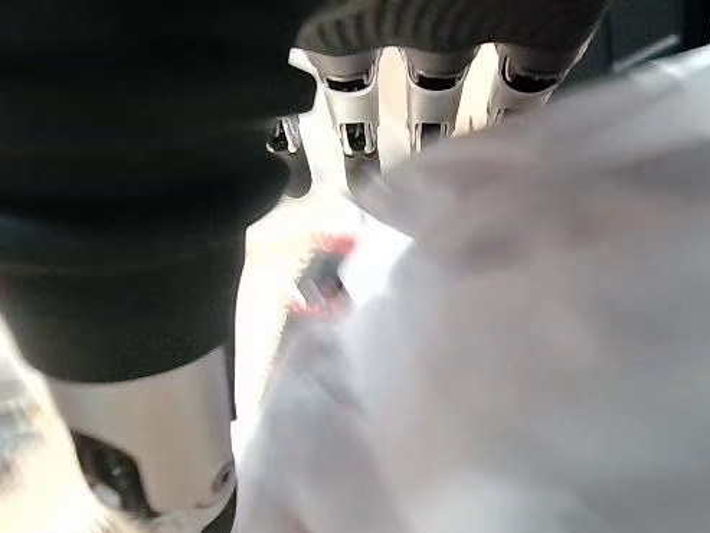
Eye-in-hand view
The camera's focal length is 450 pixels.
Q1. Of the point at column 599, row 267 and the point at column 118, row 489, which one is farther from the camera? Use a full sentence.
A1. As for the point at column 118, row 489 and the point at column 599, row 267, the farther away is the point at column 599, row 267.

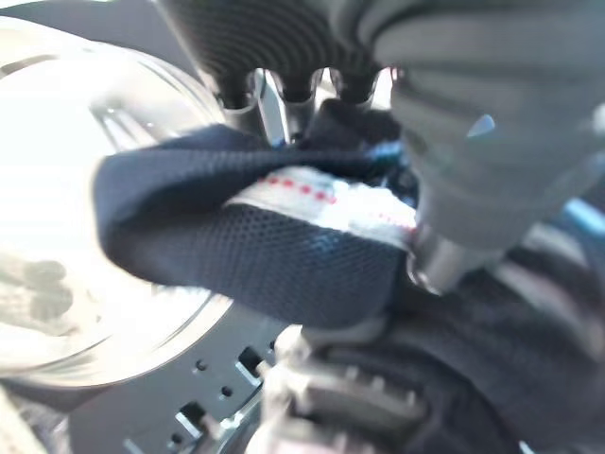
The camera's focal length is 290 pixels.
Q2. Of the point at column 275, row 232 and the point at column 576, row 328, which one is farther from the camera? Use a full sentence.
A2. As for the point at column 576, row 328 and the point at column 275, row 232, the farther away is the point at column 576, row 328.

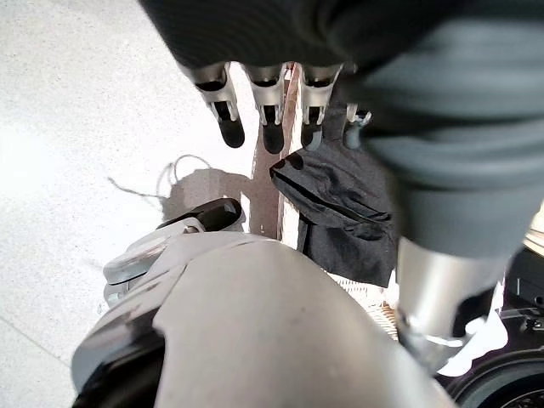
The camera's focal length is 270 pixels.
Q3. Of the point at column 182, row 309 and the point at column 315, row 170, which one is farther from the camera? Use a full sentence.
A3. As for the point at column 315, row 170 and the point at column 182, row 309, the farther away is the point at column 315, row 170.

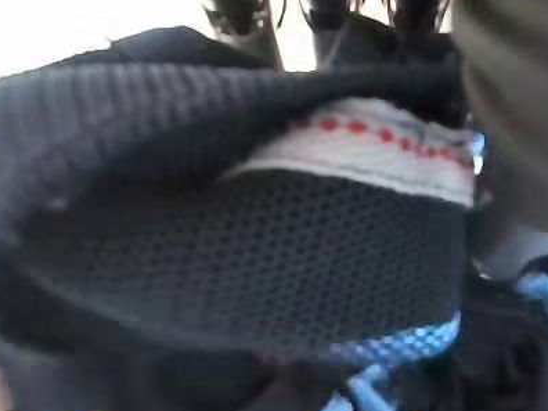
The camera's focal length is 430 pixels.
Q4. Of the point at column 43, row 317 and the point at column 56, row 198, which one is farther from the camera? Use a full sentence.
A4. As for the point at column 56, row 198 and the point at column 43, row 317, the farther away is the point at column 56, row 198.

